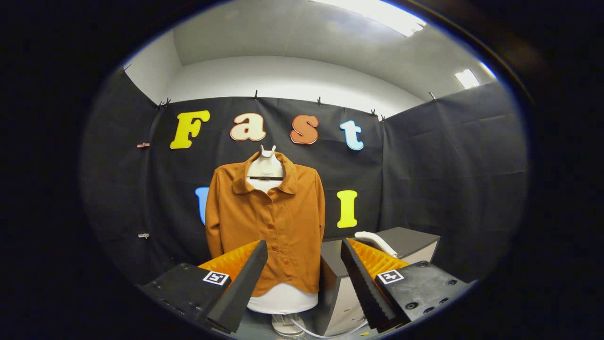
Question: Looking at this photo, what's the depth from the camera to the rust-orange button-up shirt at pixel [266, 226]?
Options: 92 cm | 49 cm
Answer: 49 cm

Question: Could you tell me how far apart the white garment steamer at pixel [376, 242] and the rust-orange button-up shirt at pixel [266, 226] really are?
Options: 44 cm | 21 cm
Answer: 44 cm

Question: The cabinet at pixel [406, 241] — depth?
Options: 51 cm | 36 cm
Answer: 51 cm

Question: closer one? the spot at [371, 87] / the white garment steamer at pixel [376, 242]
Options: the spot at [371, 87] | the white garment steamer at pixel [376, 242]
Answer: the white garment steamer at pixel [376, 242]

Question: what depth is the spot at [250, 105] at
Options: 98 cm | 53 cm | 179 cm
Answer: 98 cm

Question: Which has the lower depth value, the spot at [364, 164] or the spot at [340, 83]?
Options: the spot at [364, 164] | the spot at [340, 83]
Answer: the spot at [364, 164]

